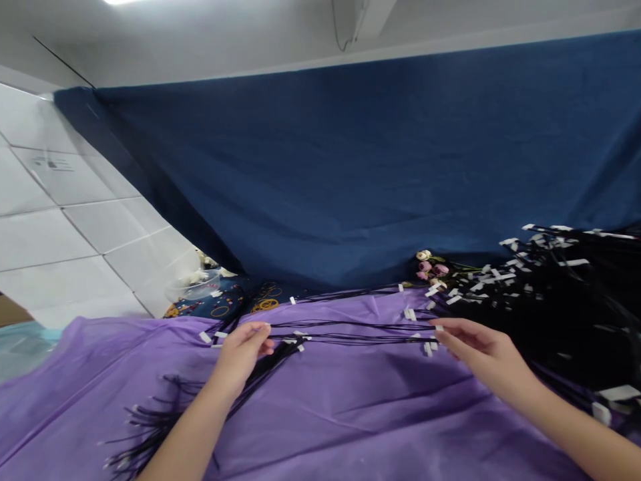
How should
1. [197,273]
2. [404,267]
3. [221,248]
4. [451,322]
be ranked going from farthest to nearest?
[197,273]
[221,248]
[404,267]
[451,322]

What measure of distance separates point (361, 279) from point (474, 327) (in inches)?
10.88

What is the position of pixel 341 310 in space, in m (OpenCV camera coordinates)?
(0.044, 0.200, 0.455)

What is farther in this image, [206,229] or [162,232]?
[162,232]

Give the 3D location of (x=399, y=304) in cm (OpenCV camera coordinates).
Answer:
(17.4, 18.6, 46.9)

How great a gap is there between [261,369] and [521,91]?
3.086 feet

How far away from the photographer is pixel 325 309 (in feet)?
1.532

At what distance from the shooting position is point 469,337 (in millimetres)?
280

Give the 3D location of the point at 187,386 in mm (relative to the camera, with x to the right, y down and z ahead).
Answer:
(-219, 318, 349)

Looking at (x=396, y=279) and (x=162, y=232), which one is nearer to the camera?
(x=396, y=279)

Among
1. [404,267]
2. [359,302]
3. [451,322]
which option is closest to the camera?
[451,322]

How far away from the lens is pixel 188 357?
39.7 cm

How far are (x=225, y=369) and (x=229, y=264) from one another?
0.441 m

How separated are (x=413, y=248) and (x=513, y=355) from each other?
1.098 ft

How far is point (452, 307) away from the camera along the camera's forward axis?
42.2 centimetres

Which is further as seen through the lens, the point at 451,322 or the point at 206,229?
the point at 206,229

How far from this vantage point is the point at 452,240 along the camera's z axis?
0.549m

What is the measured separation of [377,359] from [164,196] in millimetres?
649

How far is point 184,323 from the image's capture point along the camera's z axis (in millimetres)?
504

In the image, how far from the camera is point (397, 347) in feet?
1.185

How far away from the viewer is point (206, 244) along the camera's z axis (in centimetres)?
60.1

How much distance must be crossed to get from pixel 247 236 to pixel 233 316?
26.1cm

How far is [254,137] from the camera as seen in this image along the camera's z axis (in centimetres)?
48.6
